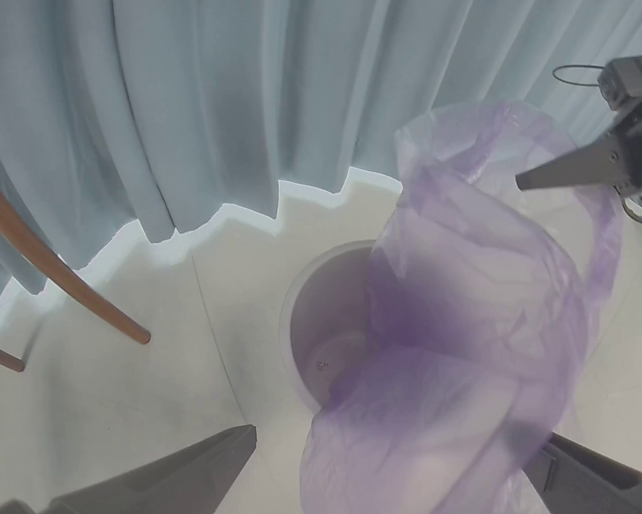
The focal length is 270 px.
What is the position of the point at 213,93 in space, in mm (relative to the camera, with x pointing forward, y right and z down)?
(408, -185, -272)

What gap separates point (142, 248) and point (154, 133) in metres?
0.290

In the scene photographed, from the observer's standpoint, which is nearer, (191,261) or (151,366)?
(151,366)

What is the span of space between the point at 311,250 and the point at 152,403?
428mm

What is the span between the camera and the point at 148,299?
1.622 ft

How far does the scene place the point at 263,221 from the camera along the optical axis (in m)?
0.631

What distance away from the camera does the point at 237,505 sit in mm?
299

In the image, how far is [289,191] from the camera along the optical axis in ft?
2.279

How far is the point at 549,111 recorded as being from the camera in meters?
0.715

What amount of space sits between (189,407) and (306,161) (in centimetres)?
55.0

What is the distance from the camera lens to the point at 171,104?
362mm

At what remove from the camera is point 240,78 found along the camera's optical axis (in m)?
0.383

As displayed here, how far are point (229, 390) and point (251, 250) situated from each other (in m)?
0.290

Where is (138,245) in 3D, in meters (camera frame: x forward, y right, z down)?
(0.566, -0.418, -0.036)

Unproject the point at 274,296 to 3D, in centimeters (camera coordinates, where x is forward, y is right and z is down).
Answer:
(52.2, -9.3, 7.6)

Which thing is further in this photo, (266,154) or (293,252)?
(293,252)

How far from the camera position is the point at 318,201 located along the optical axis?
68.6 centimetres

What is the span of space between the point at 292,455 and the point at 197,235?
1.589 ft

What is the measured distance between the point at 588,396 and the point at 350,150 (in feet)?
2.876

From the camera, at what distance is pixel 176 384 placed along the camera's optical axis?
408mm

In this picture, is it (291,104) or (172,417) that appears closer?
(172,417)
